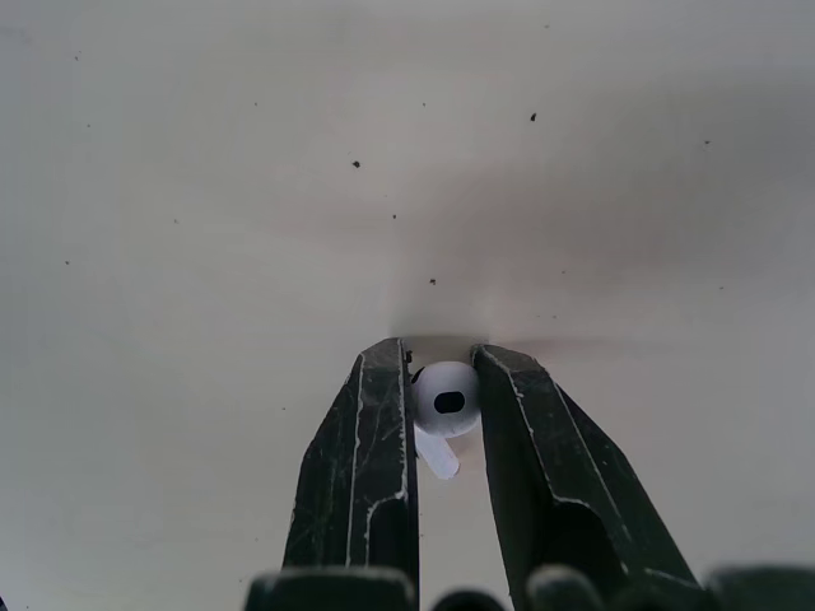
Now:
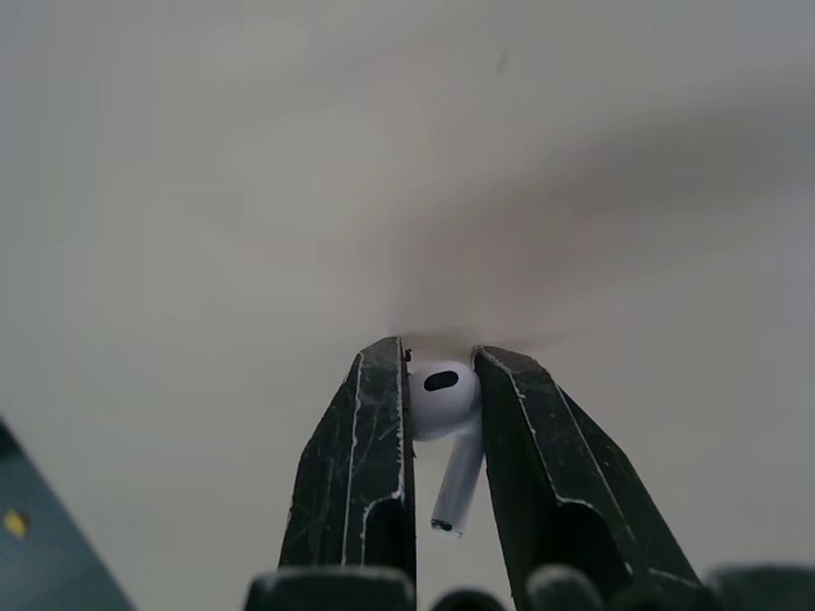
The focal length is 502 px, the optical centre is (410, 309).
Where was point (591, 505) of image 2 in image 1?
on the gripper
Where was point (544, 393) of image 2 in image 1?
on the gripper
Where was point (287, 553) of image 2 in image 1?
on the gripper
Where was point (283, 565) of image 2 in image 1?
on the gripper
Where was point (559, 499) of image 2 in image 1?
on the gripper
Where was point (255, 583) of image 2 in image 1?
on the gripper
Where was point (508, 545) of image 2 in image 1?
on the gripper
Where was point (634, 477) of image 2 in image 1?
on the gripper
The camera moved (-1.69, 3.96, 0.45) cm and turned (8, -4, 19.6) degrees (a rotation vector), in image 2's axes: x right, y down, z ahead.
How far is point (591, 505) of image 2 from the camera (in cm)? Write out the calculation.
In image 1: it moves with the camera, so can't triangulate
Depth by eye ≈ 5.9 cm
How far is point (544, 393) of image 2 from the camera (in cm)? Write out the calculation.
In image 1: it moves with the camera, so can't triangulate
Depth by eye ≈ 7.5 cm
